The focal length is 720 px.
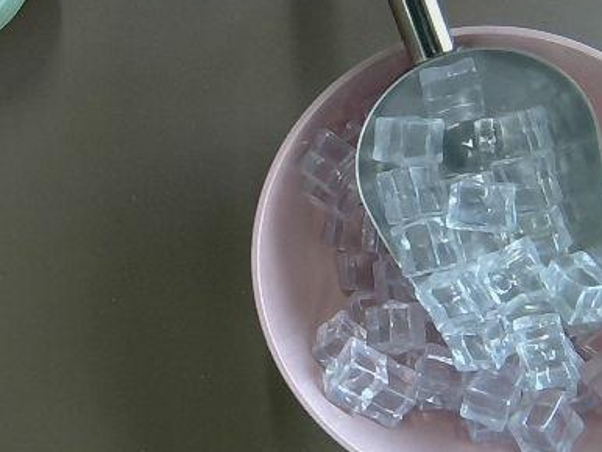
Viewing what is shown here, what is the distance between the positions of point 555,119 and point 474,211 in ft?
0.167

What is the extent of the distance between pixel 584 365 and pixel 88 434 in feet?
0.864

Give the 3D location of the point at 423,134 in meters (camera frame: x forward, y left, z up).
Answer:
(0.318, -0.053, 0.040)

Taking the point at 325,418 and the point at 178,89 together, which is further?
the point at 178,89

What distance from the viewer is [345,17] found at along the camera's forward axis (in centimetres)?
41.6

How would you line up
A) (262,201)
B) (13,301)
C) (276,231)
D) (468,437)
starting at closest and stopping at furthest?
(262,201), (276,231), (468,437), (13,301)

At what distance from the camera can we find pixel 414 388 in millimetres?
346

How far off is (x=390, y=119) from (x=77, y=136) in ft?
0.641

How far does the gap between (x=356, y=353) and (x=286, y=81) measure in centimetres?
16.4

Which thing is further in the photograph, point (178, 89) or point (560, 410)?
point (178, 89)

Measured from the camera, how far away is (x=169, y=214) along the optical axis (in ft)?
1.349

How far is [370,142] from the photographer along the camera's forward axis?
1.038 feet

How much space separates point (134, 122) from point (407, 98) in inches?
6.85

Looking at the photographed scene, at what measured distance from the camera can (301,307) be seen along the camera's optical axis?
14.18 inches

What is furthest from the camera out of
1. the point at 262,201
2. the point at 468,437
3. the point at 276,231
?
the point at 468,437

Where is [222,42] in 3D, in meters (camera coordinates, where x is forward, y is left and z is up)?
(0.415, 0.046, 0.107)

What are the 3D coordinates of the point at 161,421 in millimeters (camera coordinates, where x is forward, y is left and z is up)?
(407, 79, -111)

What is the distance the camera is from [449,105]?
0.319 m

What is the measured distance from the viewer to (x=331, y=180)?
0.352m

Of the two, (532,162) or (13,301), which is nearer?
(532,162)

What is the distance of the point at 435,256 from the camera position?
32.1 centimetres

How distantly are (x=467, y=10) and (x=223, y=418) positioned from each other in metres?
0.269

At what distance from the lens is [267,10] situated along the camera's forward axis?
1.364ft
